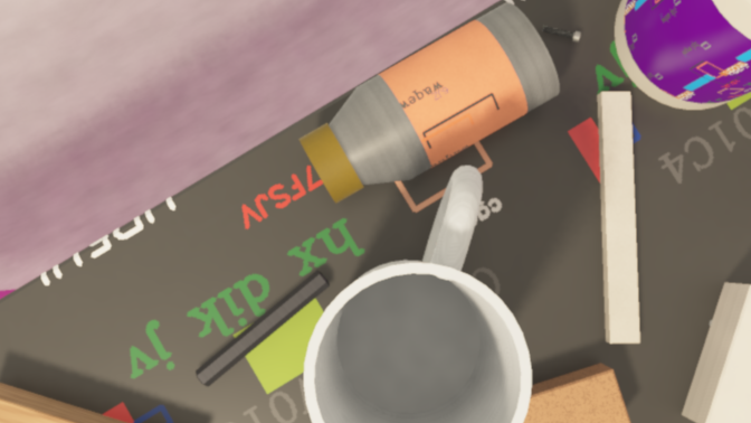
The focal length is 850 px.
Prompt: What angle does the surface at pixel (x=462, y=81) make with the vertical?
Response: 90 degrees

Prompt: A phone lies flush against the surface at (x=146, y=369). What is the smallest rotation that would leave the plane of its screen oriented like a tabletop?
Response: 0 degrees

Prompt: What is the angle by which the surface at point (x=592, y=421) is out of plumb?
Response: 90 degrees

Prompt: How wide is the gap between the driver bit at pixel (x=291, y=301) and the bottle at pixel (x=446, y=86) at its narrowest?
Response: 32 mm

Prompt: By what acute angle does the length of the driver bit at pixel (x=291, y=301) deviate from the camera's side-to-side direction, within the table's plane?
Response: 40 degrees

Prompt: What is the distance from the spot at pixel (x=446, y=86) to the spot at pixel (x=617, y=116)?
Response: 83 mm

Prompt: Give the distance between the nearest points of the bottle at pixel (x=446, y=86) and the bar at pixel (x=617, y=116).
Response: 23 mm

